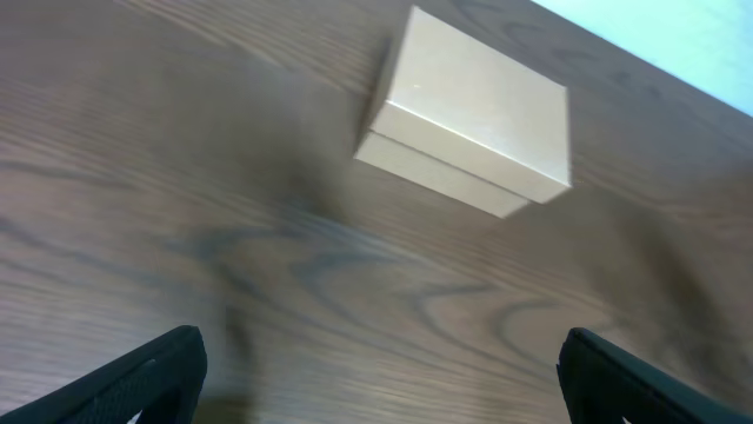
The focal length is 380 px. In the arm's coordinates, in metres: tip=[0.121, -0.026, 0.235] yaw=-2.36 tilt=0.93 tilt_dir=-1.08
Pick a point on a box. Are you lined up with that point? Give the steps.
Box: at (466, 117)
Where the gripper would land if lowered vertically: (266, 369)
Offset right in the picture ≈ 0.136 m
Offset up in the picture ≈ 0.211 m
Picture right, in the arm's axes = (cos(yaw), sin(yaw)) = (cos(-2.36), sin(-2.36)) = (-0.710, -0.704)
Picture up, in the arm's axes = (-sin(yaw), cos(yaw)) = (0.704, -0.710)
Move = offset right × picture right + offset up × picture up = 0.136 × (-0.710, -0.704) + 0.211 × (0.704, -0.710) = (0.052, -0.246) m
New position = tip + move = (0.121, -0.026) + (0.052, -0.246) = (0.173, -0.272) m
Distance to move = √(0.052² + (-0.246)²) = 0.251 m
Lined up (within 0.02 m)? 0.251 ≥ 0.02, so no
